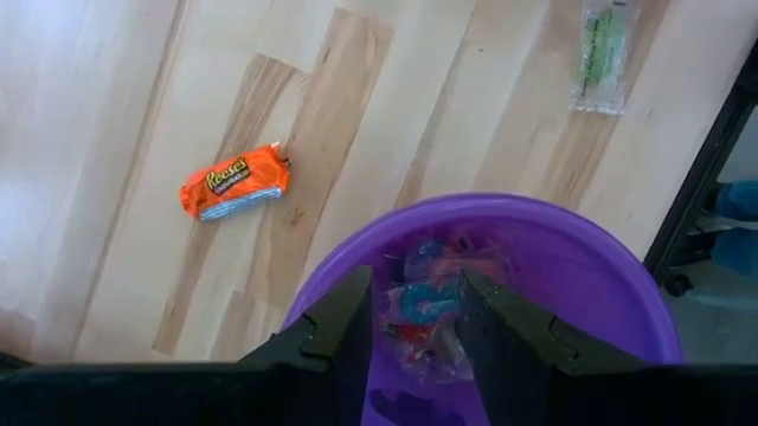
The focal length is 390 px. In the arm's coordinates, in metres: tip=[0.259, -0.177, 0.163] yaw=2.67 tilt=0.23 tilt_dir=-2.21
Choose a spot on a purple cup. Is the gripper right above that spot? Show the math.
Purple cup: at (592, 278)
Going straight down, the gripper lands at: (388, 214)
Gap right in the picture ≈ 0.084 m
Gap up in the picture ≈ -0.015 m
Picture right, in the arm's axes = (cos(yaw), sin(yaw)) = (cos(2.67), sin(2.67)) = (-0.891, 0.454)
Picture up, in the arm's axes = (-sin(yaw), cos(yaw)) = (-0.454, -0.891)
Move = gap right * picture right + gap up * picture up = 0.084 * (-0.891, 0.454) + (-0.015) * (-0.454, -0.891) = (-0.068, 0.052) m
Goal = tip + move = (0.259, -0.177) + (-0.068, 0.052) = (0.191, -0.125) m
Distance to move = sqrt((-0.068)^2 + 0.052^2) = 0.086 m
Lined up (within 0.02 m)? 0.086 >= 0.02, so no
